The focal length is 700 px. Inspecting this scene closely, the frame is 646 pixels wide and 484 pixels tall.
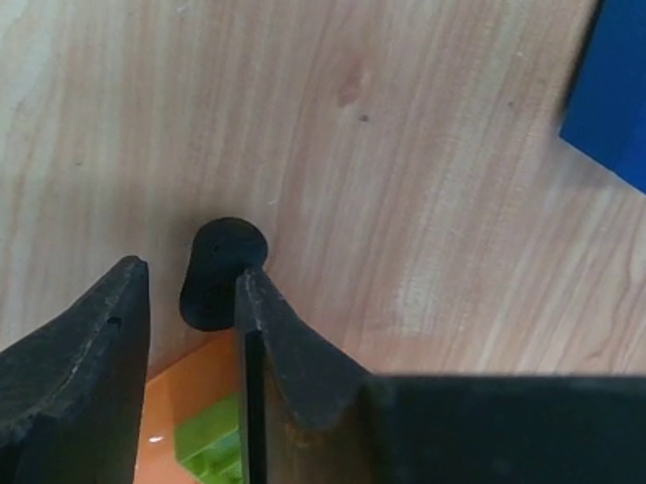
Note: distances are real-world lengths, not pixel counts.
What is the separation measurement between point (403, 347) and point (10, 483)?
0.148 meters

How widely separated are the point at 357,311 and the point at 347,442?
0.467ft

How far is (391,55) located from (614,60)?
0.150 feet

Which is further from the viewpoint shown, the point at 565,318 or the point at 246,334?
the point at 565,318

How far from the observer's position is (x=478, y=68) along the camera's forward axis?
15.7 centimetres

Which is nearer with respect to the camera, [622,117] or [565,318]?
[622,117]

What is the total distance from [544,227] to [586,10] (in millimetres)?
56

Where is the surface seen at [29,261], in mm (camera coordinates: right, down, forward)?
(-65, 4, 147)

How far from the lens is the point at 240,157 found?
0.150 metres

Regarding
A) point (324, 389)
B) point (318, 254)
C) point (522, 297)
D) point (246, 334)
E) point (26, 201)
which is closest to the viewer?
point (324, 389)

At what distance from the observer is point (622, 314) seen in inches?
8.50

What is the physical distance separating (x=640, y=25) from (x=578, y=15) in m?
0.017

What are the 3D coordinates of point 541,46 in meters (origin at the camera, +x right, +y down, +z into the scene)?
(0.047, -0.043, 0.159)

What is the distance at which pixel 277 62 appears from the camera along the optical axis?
14.1 cm

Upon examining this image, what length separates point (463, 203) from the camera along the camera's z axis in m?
0.176

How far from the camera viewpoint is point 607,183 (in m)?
0.187

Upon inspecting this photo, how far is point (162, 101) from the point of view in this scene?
13.7cm

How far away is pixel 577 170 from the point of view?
182 millimetres

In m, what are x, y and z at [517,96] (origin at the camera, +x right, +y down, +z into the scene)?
(0.043, -0.033, 0.164)

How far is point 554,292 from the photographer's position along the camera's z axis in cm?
20.2

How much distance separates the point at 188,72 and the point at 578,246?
0.117 m

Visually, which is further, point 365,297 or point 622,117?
point 365,297

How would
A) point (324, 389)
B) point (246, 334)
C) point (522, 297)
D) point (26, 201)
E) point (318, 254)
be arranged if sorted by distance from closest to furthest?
point (324, 389), point (246, 334), point (26, 201), point (318, 254), point (522, 297)
